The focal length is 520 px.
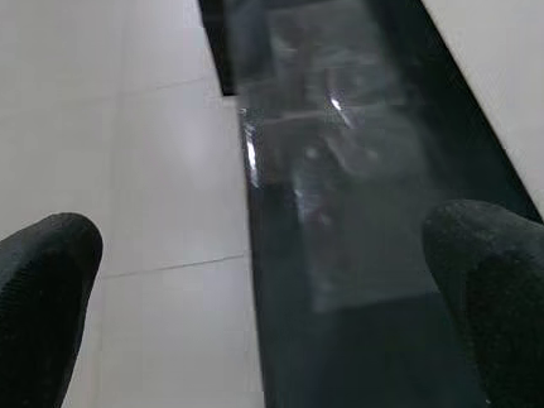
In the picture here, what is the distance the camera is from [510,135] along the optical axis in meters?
0.18

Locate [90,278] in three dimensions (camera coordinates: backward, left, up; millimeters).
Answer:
(-96, 35, -14)

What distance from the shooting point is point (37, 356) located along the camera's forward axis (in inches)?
2.78

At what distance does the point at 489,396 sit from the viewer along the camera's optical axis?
0.281 feet

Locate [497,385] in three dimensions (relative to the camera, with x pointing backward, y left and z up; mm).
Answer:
(-83, -34, -28)

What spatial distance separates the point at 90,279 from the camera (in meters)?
0.10

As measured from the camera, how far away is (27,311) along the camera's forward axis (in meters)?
0.07

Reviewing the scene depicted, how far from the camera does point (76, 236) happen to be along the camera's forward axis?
0.298ft

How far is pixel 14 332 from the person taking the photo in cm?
6.7

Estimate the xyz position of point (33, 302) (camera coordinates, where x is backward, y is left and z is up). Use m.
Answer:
(-0.072, 0.035, -0.014)

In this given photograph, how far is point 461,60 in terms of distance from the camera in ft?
0.67

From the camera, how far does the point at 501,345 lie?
3.21 inches
